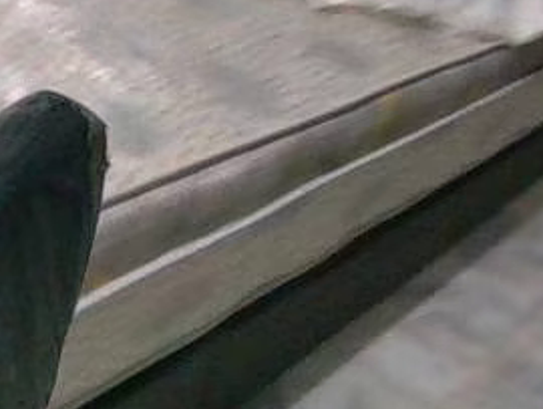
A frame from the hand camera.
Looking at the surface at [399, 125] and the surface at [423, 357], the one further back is the surface at [423, 357].
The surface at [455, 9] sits 96.5 cm from the camera.
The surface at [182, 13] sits 87.2 cm from the camera.
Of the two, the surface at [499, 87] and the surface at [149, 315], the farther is the surface at [499, 87].
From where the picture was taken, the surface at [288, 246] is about 84.2 cm away.
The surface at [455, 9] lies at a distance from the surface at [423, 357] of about 44.4 cm.
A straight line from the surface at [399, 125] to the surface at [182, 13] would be 26.7 cm long.
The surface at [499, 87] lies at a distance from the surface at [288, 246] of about 37.3 cm.
